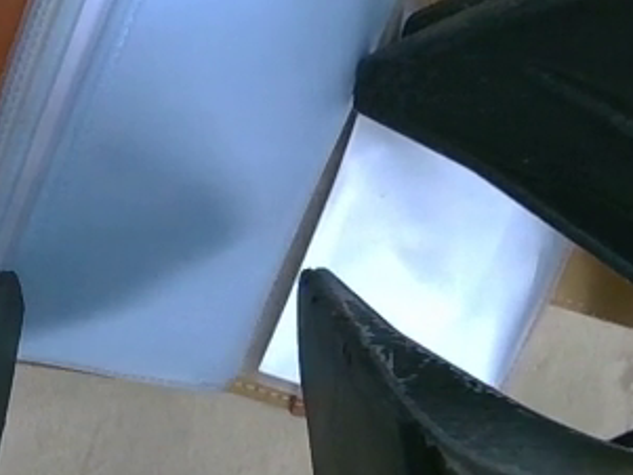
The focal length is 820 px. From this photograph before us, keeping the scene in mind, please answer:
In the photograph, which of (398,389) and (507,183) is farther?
(507,183)

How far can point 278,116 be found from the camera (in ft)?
0.524

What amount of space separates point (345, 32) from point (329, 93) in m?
0.013

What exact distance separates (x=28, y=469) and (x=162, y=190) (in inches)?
3.05

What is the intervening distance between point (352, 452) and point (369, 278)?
9.4cm

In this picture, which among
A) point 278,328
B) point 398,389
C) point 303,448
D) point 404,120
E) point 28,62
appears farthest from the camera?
point 303,448

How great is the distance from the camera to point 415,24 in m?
0.171

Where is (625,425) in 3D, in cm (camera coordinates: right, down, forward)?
(9.9, 6.0, 28.9)

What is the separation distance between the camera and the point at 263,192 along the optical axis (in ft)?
0.546

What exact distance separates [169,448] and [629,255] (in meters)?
0.116

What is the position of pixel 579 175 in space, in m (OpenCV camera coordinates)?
(0.044, -0.011, 0.145)

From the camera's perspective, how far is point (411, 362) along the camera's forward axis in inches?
4.02

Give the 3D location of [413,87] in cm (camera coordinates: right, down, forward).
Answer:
(1.8, -2.9, 15.6)

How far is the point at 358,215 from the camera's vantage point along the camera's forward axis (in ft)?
0.609

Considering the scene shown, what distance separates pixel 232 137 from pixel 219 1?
27 mm

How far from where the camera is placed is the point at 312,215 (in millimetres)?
177

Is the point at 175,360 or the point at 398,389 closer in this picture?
the point at 398,389

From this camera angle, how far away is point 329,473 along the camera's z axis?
4.76 inches

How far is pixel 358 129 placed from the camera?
174 millimetres

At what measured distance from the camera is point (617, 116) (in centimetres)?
13.5

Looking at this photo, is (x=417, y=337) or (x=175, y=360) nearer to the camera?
(x=175, y=360)

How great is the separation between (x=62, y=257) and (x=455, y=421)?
0.091 meters

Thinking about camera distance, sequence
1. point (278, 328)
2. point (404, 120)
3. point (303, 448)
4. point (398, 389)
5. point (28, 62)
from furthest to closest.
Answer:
1. point (303, 448)
2. point (278, 328)
3. point (404, 120)
4. point (28, 62)
5. point (398, 389)
